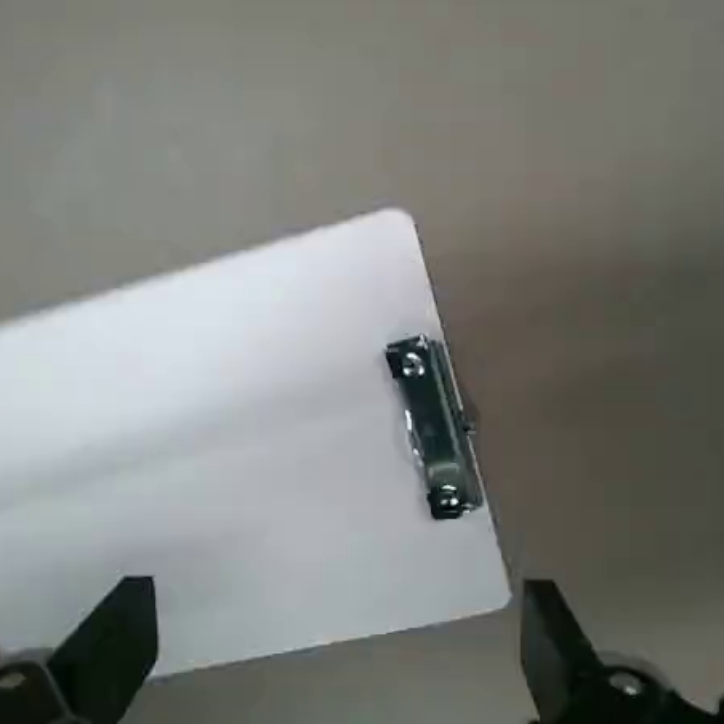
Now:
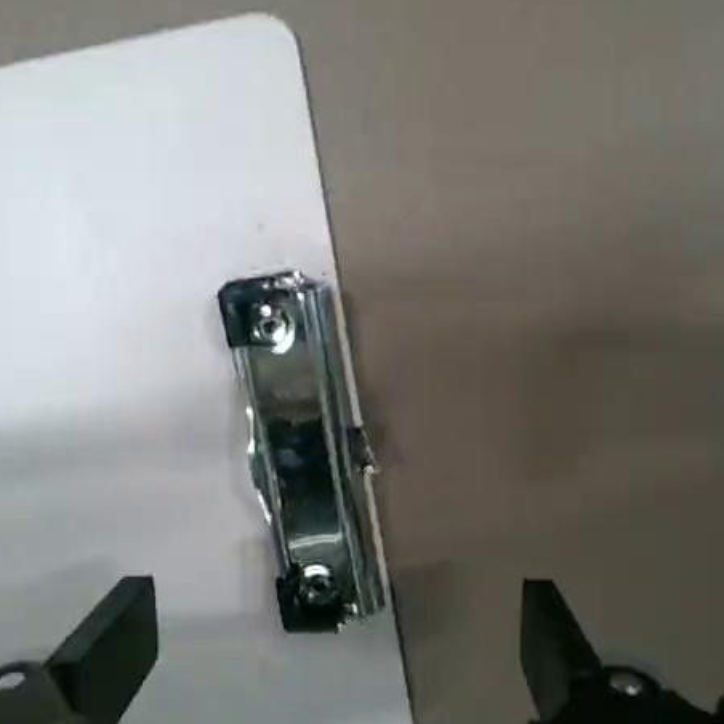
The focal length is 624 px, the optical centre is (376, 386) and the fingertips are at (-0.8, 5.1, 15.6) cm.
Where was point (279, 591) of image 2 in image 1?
[429, 500]
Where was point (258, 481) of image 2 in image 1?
[412, 443]
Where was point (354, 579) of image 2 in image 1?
[467, 488]
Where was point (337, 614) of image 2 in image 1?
[459, 509]
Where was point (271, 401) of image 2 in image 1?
[417, 403]
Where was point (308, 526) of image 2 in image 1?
[439, 460]
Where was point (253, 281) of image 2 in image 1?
[401, 343]
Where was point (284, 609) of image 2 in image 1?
[432, 509]
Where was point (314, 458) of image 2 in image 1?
[441, 429]
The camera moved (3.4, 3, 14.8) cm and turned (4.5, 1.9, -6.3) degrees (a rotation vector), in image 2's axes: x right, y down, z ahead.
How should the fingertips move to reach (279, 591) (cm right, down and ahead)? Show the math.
In image 1: (429, 500)
Lens distortion: small
Corrected for the turn = (429, 500) rotated by (-4.5, -1.9, 6.3) degrees = (393, 555)
Disparity in x = 393 - 279 = 114 px
Pixels from centre = 393 - 376 = 17 px
Depth = (focal length * move right - pixels from centre * move ahead) / disparity = (624 * 3.4 - 17 * 14.8) / 114 = (2121.6 - 251.6) / 114 = 1870 / 114 = 16.4 cm
Right of the camera = (x - centre x) * depth / focal length = (279 - 376) * 16.4 / 624 = -2.5 cm
Down from the camera = (y - centre y) * depth / focal length = (591 - 386) * 16.4 / 624 = 5.4 cm
Offset = (right, down, depth) - fingertips = (-2.5, 5.4, 16.4) - (-0.8, 5.1, 15.6) = (-1.7, 0.3, 0.8) cm
Between the fingers? maybe
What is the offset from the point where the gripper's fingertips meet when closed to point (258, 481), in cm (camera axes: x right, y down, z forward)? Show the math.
In image 1: (412, 443)
Lens distortion: small
Corrected for the turn = (412, 443) rotated by (-4.5, -1.9, 6.3) degrees = (382, 495)
Disparity in x = 382 - 258 = 124 px
Pixels from centre = 382 - 376 = 6 px
Depth = (focal length * move right - pixels from centre * move ahead) / disparity = (624 * 3.4 - 6 * 14.8) / 124 = (2121.6 - 88.8) / 124 = 2032.8 / 124 = 16.4 cm
Right of the camera = (x - centre x) * depth / focal length = (258 - 376) * 16.4 / 624 = -3.1 cm
Down from the camera = (y - centre y) * depth / focal length = (481 - 386) * 16.4 / 624 = 2.5 cm
Offset = (right, down, depth) - fingertips = (-3.1, 2.5, 16.4) - (-0.8, 5.1, 15.6) = (-2.3, -2.6, 0.8) cm
Between the fingers? no
